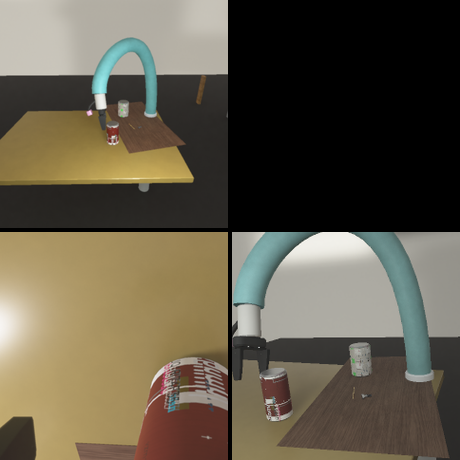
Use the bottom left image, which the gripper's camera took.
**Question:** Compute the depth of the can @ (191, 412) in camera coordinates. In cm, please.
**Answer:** ~12.6 cm

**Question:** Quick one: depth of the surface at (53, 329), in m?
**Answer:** ~0.212 m

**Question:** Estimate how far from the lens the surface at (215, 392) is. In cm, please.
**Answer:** ~14.3 cm

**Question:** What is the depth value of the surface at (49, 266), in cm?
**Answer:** ~19.2 cm

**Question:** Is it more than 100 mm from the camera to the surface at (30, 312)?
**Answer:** yes

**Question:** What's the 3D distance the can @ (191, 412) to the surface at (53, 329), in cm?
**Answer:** ~13.4 cm

